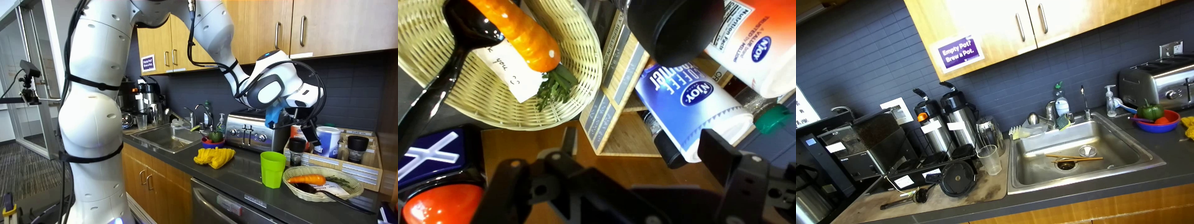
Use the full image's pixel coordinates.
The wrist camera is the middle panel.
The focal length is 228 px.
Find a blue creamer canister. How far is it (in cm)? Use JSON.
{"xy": [687, 107], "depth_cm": 22.7}
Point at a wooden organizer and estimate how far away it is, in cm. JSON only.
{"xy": [628, 137], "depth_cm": 41.4}
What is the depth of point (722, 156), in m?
0.133
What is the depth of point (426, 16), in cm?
20.2
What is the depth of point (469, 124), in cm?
33.2
